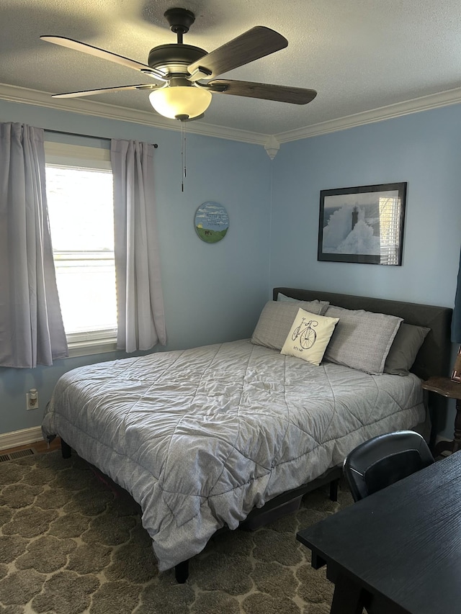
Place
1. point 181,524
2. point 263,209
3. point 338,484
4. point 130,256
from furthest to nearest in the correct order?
point 263,209, point 130,256, point 338,484, point 181,524

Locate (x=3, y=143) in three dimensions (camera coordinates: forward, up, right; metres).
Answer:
(3.09, 1.09, -1.51)

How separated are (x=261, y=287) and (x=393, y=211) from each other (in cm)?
155

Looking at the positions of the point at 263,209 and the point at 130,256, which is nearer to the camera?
the point at 130,256

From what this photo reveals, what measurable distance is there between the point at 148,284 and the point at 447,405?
2430 millimetres

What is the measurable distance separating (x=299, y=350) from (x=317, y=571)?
5.33ft

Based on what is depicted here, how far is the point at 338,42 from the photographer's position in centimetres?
233

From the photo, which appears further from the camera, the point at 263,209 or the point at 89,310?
the point at 263,209

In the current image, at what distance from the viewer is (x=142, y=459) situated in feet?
7.05

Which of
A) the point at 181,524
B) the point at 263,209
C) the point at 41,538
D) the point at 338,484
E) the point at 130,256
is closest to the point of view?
the point at 181,524

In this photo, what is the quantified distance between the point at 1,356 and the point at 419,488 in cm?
280

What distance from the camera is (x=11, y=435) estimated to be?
338cm

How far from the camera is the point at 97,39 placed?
2.32 metres

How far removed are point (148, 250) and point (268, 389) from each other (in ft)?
5.28

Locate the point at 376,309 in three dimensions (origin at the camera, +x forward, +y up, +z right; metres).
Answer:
(3.62, -0.02, 1.14)

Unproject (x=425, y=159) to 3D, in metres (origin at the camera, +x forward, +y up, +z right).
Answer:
(3.35, 1.06, 1.40)

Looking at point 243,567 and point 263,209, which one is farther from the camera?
point 263,209

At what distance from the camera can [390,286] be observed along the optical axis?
144 inches

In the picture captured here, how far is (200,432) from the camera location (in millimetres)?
2191

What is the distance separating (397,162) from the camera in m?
3.52

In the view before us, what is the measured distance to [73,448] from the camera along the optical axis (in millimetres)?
2826

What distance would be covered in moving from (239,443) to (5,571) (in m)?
1.21

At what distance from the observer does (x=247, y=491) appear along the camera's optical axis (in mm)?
2154
